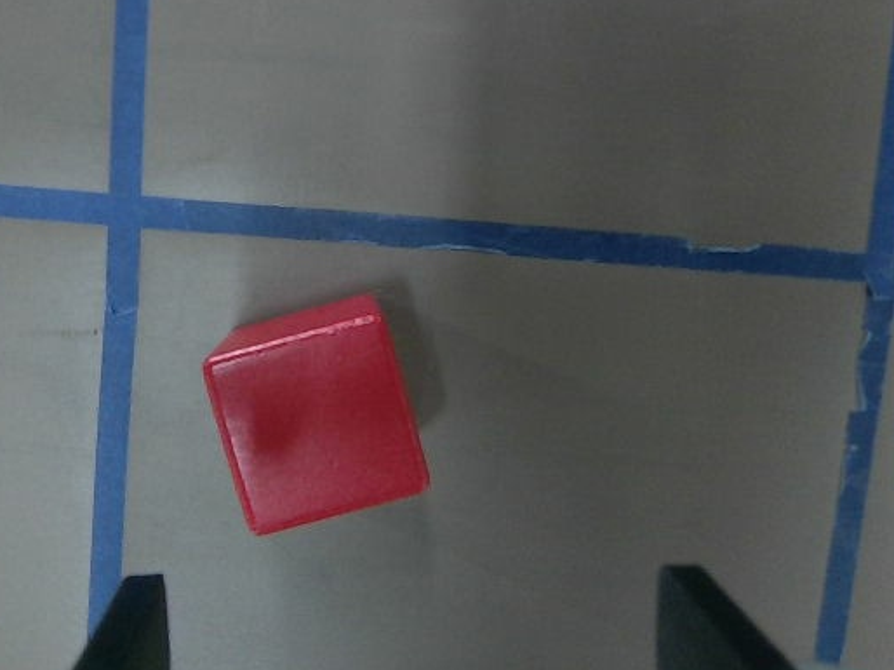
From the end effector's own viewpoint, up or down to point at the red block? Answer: up
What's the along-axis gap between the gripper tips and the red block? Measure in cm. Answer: approx. 4.9 cm
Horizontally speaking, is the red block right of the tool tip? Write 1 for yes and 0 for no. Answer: 0
